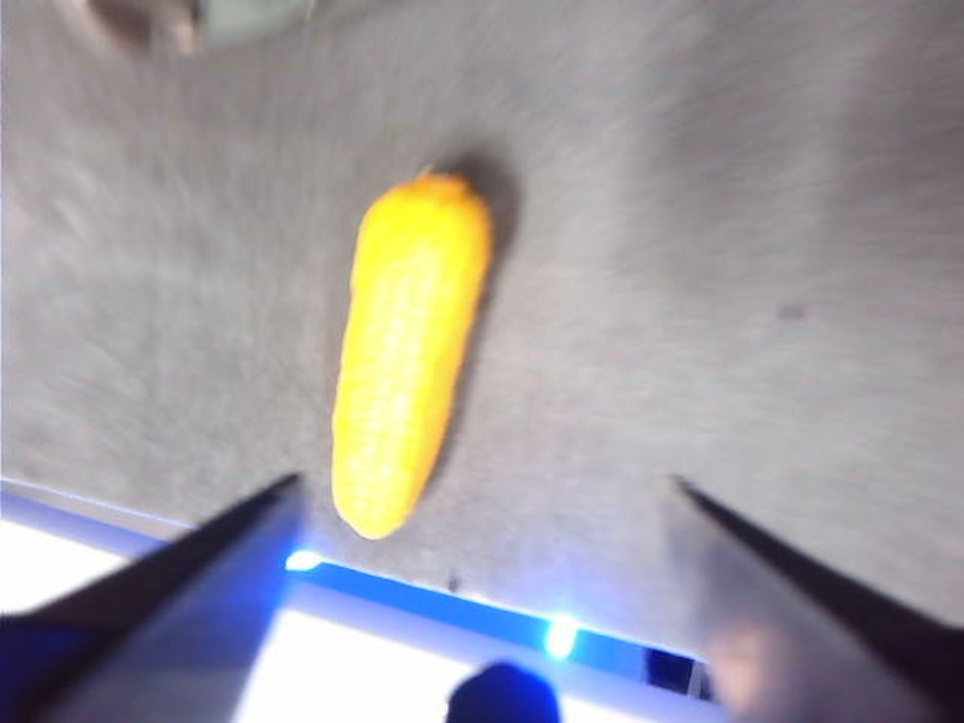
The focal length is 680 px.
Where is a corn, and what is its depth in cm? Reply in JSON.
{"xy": [408, 354], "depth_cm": 22.9}
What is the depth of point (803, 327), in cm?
22.5
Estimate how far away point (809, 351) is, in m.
0.226
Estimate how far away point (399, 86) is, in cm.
25.4
